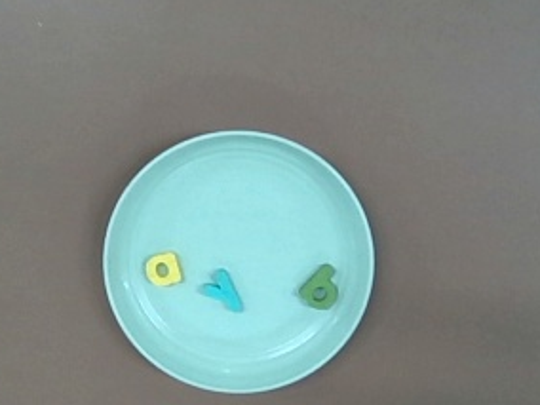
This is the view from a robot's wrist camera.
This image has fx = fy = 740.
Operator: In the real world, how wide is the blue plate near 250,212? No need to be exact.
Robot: 20 cm
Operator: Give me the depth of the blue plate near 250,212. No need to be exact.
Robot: 55 cm
